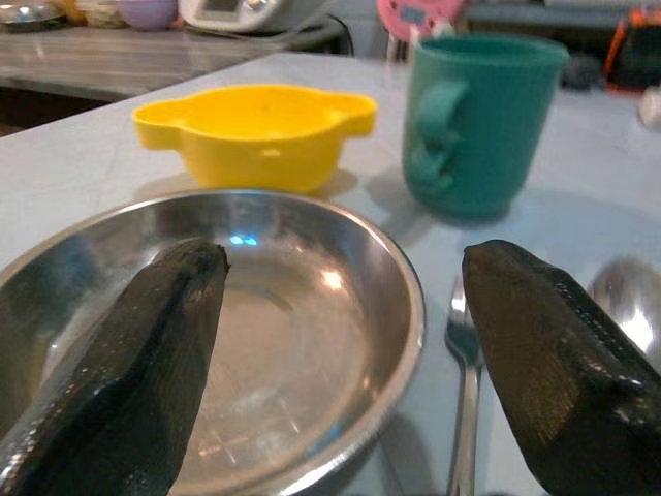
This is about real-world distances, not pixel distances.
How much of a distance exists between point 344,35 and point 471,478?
1.035 metres

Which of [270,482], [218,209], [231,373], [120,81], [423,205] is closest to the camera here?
[270,482]

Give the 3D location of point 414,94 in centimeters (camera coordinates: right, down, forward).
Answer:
(4.4, -7.8, 22.2)

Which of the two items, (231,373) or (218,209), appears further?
(218,209)

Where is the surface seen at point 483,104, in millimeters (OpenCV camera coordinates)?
(71, -64, 196)

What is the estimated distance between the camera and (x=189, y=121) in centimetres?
27.1

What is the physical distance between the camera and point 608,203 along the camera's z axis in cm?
27.3

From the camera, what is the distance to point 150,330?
0.199 feet

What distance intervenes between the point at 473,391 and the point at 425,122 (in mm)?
122

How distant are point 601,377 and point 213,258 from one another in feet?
0.227

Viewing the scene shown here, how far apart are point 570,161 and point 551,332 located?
32.0cm

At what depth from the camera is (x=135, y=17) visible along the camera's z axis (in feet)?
2.953

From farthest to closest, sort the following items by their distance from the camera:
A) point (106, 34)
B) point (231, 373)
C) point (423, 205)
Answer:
point (106, 34), point (423, 205), point (231, 373)

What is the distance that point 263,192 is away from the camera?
8.26 inches

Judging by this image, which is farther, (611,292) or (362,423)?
(611,292)

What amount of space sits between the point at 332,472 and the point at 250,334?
0.079 metres

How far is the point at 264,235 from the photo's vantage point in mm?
206

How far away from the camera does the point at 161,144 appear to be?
0.766 ft

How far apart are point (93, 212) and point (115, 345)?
0.737ft

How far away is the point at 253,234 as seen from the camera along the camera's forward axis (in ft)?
0.680

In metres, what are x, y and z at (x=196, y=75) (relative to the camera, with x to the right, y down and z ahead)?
(-0.180, -0.223, 0.561)

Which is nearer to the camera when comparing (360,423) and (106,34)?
(360,423)

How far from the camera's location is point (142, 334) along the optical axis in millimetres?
60
